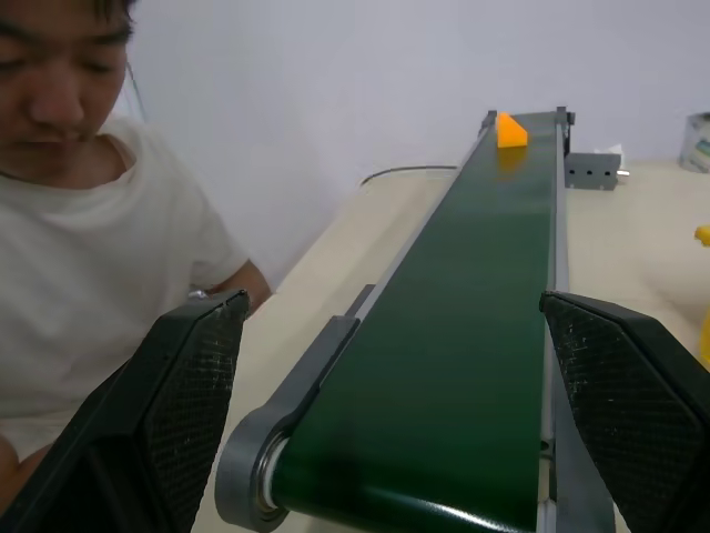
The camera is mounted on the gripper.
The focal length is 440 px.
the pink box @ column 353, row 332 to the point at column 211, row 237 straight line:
no pink box visible
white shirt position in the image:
column 99, row 268
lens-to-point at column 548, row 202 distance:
316 millimeters
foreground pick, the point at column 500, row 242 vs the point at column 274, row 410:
the point at column 274, row 410
